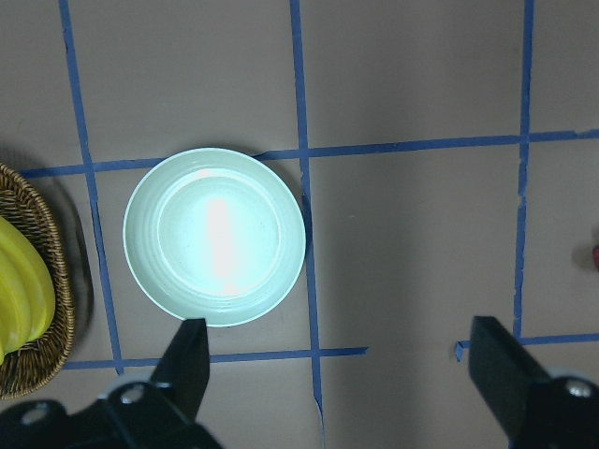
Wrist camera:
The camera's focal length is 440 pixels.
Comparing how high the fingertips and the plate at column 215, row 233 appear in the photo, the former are lower.
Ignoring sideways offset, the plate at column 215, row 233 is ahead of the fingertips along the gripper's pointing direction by 0.326 meters.
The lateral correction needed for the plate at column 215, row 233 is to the left.
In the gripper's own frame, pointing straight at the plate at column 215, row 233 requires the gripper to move down.
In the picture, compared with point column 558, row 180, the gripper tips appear lower.
